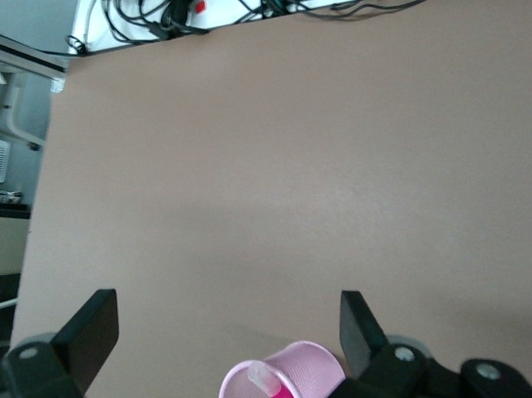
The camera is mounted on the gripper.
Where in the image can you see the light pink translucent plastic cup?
x=291, y=375
